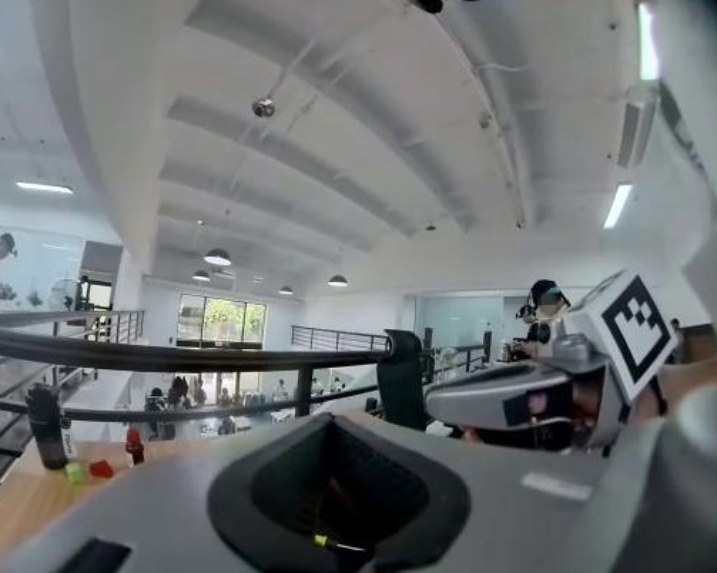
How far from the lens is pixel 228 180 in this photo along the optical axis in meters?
3.622

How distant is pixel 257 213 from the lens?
4.550 metres

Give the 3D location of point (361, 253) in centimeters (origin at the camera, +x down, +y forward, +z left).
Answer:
(-99.2, 637.4, -9.3)

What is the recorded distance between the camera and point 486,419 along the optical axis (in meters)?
0.125

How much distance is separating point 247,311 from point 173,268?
104.92 inches

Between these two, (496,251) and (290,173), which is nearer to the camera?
(290,173)

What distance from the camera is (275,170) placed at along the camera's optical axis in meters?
3.467

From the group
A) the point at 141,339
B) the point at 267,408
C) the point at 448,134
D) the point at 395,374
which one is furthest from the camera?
the point at 141,339

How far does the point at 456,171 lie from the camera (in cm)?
324.7

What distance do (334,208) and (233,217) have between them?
2.482m

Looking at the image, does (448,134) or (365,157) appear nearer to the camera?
(448,134)

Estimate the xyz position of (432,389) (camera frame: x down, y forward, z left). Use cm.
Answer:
(8.7, 17.1, -6.6)

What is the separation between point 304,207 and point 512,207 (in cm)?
415.4

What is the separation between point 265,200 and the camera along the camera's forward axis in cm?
426.5

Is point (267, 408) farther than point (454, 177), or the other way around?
point (454, 177)

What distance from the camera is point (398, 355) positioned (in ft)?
3.545

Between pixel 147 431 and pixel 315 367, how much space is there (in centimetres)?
656.3

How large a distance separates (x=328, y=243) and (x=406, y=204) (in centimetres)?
256.5

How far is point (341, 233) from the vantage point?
5674mm

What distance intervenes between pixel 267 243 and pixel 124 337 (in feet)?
13.759

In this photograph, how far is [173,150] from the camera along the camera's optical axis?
257.0cm

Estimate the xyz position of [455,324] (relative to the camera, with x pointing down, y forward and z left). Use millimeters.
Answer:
(1044, 6005, -2811)

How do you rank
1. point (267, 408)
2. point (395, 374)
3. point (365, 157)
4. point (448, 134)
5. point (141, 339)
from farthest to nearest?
point (141, 339) → point (365, 157) → point (448, 134) → point (395, 374) → point (267, 408)
